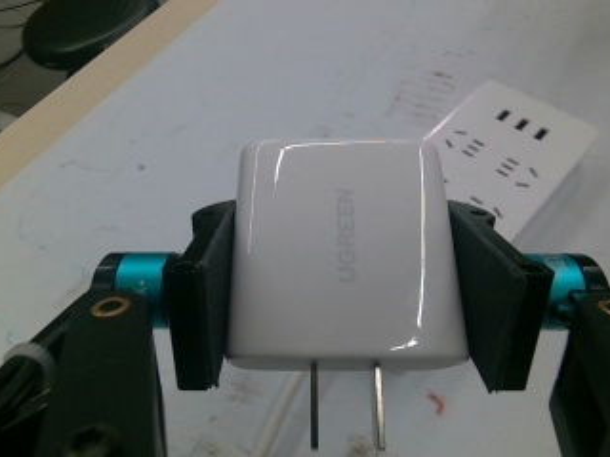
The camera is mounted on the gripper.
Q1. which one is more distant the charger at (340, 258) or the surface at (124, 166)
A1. surface at (124, 166)

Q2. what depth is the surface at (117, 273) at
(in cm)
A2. 8.1

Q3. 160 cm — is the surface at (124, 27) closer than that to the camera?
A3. Yes.

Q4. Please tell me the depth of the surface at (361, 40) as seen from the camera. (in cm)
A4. 40.3

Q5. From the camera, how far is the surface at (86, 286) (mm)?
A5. 274

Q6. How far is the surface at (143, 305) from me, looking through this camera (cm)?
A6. 7.0

